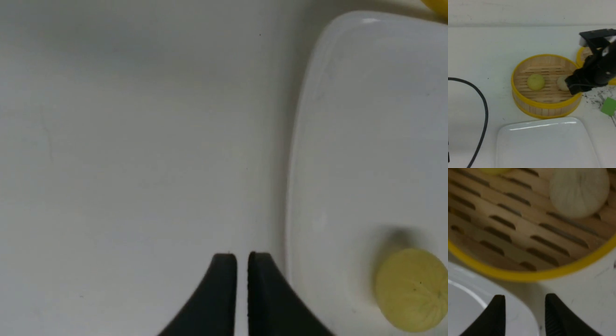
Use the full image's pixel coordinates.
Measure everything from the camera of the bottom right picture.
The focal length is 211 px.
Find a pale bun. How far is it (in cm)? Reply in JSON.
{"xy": [578, 194], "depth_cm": 21.1}
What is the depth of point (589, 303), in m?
0.230
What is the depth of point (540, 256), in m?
0.216
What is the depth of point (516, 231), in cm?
22.4
